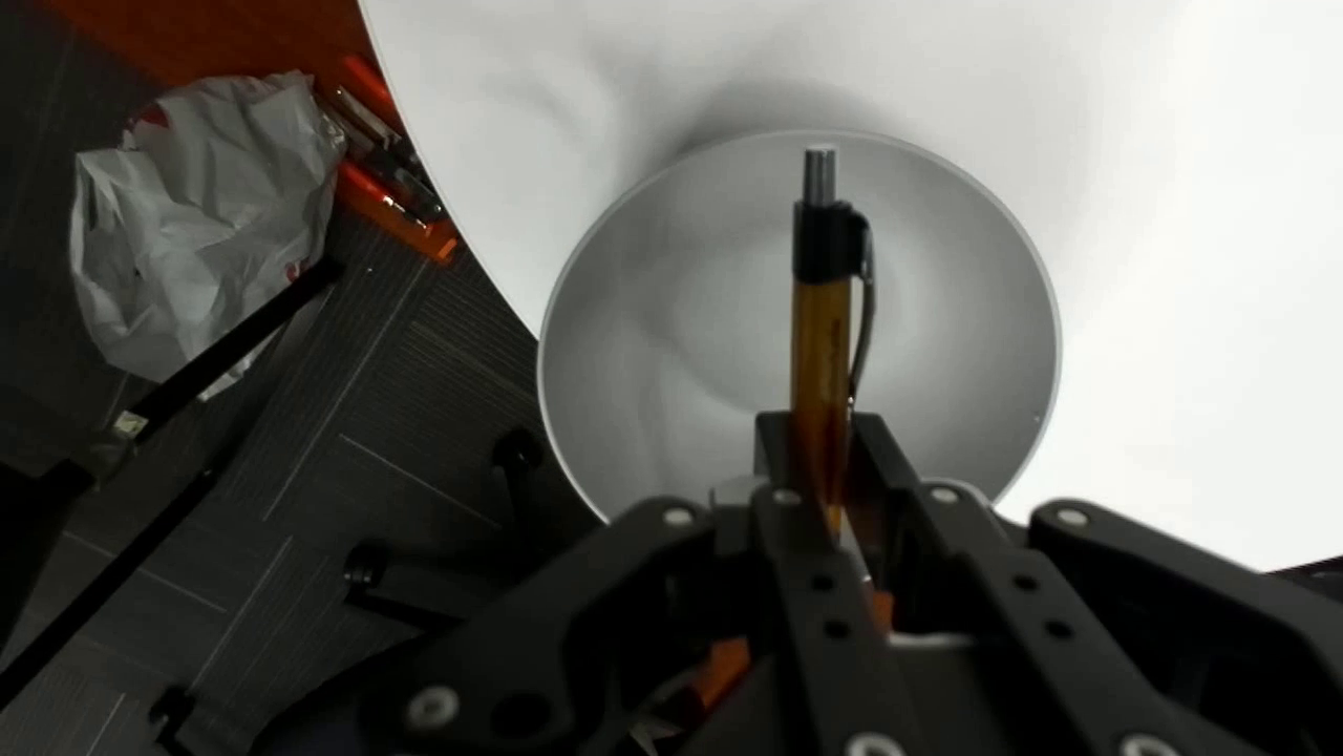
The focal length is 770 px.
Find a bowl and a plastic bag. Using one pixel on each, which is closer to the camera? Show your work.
Bowl: at (682, 314), depth ≈ 30.9 cm
Plastic bag: at (209, 219), depth ≈ 83.0 cm
Depths: 30.9 < 83.0
Answer: bowl
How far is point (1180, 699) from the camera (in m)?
0.10
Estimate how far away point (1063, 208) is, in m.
0.29
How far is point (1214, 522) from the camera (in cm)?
35.7
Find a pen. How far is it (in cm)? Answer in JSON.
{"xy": [822, 326], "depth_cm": 14.4}
